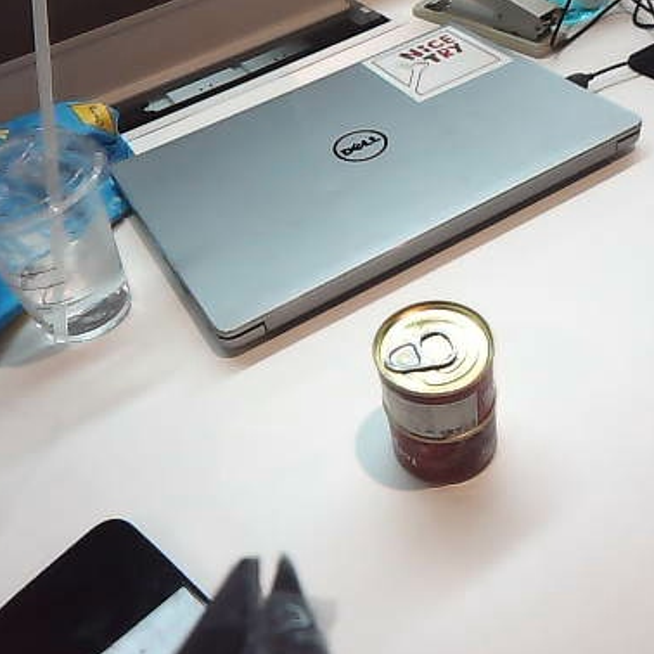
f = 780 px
The forward offset of the can from the gripper's fingertips along the tool axis is 22.6 centimetres.
Compared with the jaws, the can is off to the right.
Along where the gripper points, the separation between its tips and the laptop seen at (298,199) is 42.6 centimetres.
